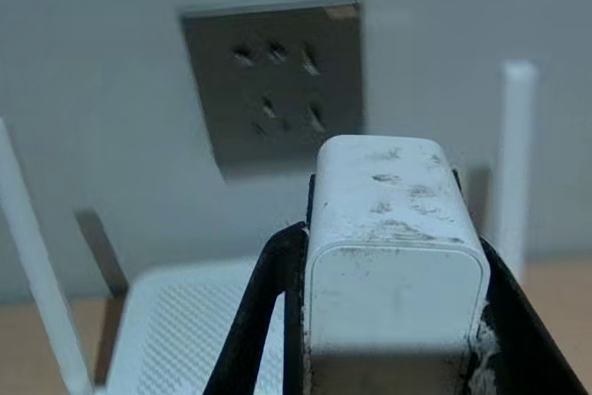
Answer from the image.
Would you say the socket at (275, 87) or the adapter at (393, 299) is farther from the camera? The socket is further away.
Based on this photo, what's the distance between the adapter at (393, 299) and the socket at (275, 87)? Answer in cm. Around 21.0 centimetres, point to point.
How about the socket at (275, 87), does it exceed 5 centimetres across? Write 1 for yes and 0 for no. 1
